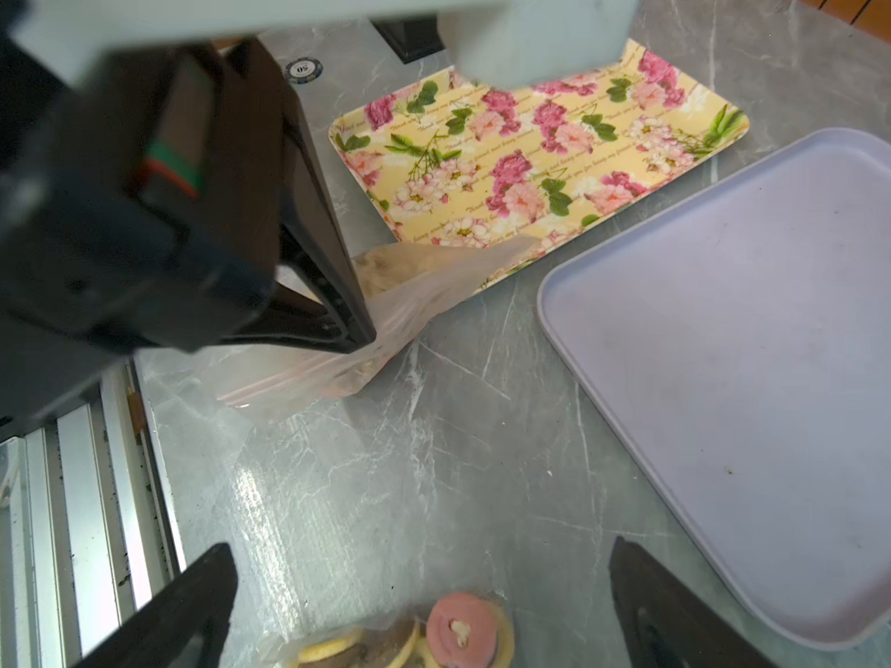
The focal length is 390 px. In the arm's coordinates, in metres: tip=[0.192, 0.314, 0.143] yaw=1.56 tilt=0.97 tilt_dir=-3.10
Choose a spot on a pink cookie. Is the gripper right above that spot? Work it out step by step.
Pink cookie: pixel (461, 632)
Spot straight below the gripper: (443, 569)
Offset right in the image ~ 0.008 m
Offset up in the image ~ -0.023 m
Image right, in the arm's axes = (cos(yaw), sin(yaw)) = (cos(1.56), sin(1.56)) = (0.011, 1.000)
Image up, in the arm's axes = (-sin(yaw), cos(yaw)) = (-1.000, 0.011)
Move = offset right * image right + offset up * image up = 0.008 * (0.011, 1.000) + (-0.023) * (-1.000, 0.011) = (0.023, 0.008) m
Target = tip + move = (0.192, 0.314) + (0.023, 0.008) = (0.215, 0.322) m
Distance to move = sqrt(0.023**2 + 0.008**2) = 0.024 m
Lined up (within 0.02 m)? 0.024 >= 0.02, so no
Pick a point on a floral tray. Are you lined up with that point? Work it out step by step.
Floral tray: pixel (473, 163)
Spot straight below the gripper: (443, 569)
Offset right in the image ~ 0.030 m
Offset up in the image ~ 0.278 m
Image right, in the arm's axes = (cos(yaw), sin(yaw)) = (cos(1.56), sin(1.56)) = (0.011, 1.000)
Image up, in the arm's axes = (-sin(yaw), cos(yaw)) = (-1.000, 0.011)
Move = offset right * image right + offset up * image up = 0.030 * (0.011, 1.000) + 0.278 * (-1.000, 0.011) = (-0.278, 0.033) m
Target = tip + move = (0.192, 0.314) + (-0.278, 0.033) = (-0.086, 0.347) m
Distance to move = sqrt((-0.278)**2 + 0.033**2) = 0.280 m
Lined up (within 0.02 m)? 0.280 >= 0.02, so no
